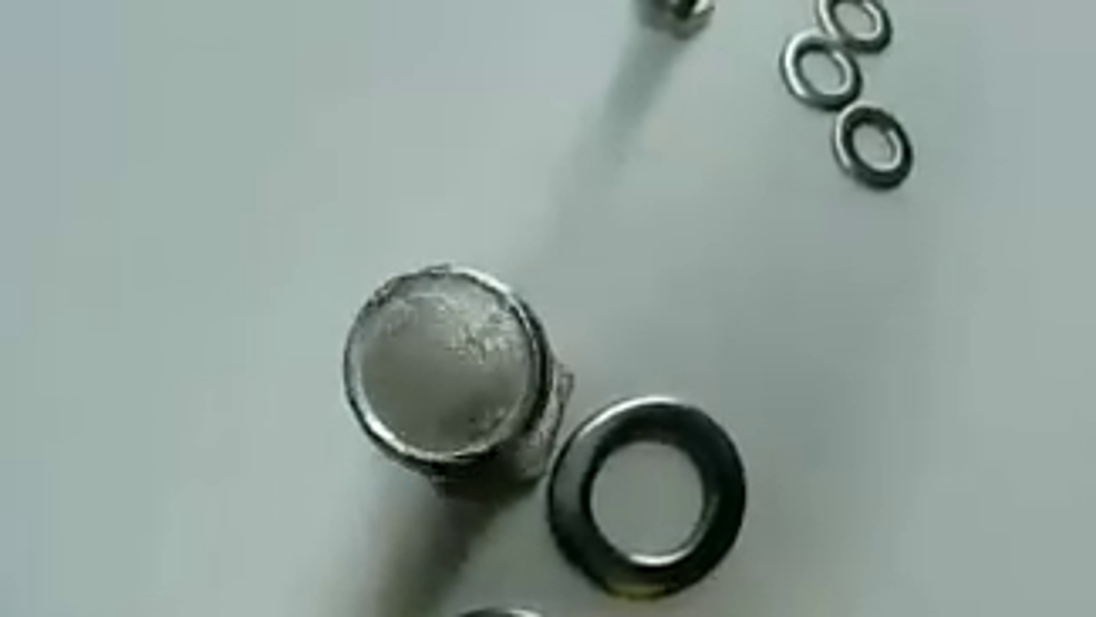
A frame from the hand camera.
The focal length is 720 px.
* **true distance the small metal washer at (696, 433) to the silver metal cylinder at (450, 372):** 74 millimeters
